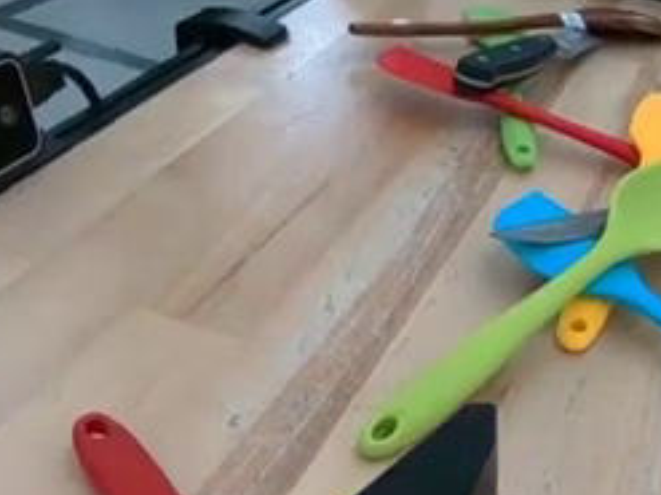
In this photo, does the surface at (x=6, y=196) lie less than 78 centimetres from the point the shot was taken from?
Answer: Yes.
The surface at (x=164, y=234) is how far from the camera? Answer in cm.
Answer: About 38.0 centimetres.
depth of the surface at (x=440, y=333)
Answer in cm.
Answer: About 32.9 centimetres.
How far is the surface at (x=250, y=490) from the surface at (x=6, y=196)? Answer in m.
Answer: About 0.193 metres.
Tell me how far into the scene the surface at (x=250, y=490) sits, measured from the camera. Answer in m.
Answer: About 0.273 metres.
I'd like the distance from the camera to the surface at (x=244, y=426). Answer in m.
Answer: About 0.294 metres.
